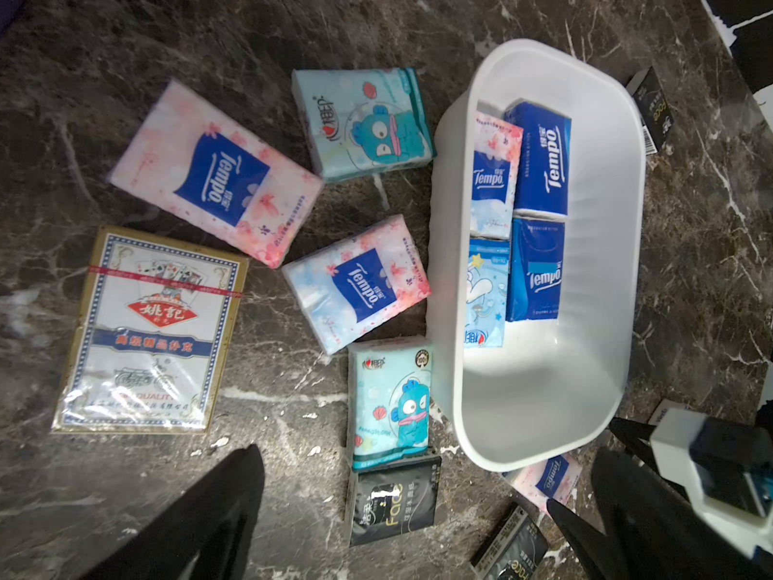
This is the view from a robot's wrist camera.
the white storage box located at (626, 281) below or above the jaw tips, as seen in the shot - above
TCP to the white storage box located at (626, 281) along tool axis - 168 mm
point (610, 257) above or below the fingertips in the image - above
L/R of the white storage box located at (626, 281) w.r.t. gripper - right
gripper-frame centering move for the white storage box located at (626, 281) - right by 152 mm; down by 28 mm
